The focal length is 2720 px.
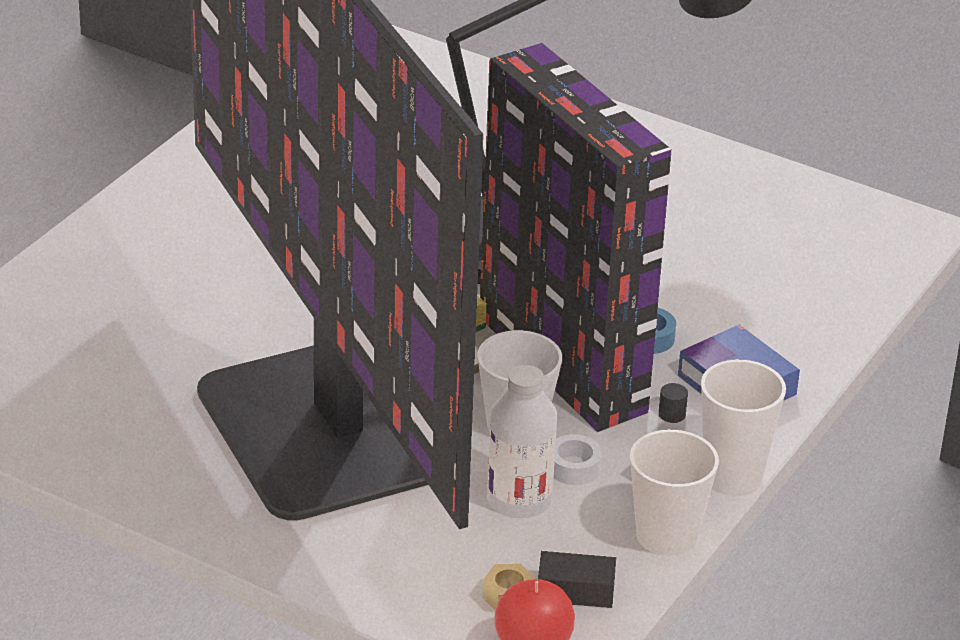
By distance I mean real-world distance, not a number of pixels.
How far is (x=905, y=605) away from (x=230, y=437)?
4.822 ft

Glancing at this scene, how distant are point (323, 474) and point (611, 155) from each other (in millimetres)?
383

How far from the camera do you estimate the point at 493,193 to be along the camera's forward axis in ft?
8.219

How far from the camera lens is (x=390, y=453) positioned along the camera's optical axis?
242.4 centimetres

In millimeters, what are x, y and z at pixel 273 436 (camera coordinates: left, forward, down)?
(185, 2438, 105)

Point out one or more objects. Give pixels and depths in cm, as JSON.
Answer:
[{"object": "monitor", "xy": [352, 246], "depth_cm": 224.6}, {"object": "cup", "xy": [671, 489], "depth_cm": 228.3}]

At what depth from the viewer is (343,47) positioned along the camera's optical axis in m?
2.153

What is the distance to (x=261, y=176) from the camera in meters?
2.431

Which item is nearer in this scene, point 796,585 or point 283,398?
point 283,398

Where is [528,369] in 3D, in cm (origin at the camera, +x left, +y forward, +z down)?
(-4.1, 232.4, 4.2)

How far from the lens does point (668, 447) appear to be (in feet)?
7.696

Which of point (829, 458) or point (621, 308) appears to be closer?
point (621, 308)

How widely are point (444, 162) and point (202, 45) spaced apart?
0.562 metres

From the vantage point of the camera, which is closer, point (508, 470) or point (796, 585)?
point (508, 470)

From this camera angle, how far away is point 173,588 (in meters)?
3.621

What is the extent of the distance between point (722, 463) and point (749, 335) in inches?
7.90

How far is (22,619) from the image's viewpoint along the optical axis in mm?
3564

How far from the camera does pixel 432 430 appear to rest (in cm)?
217.0
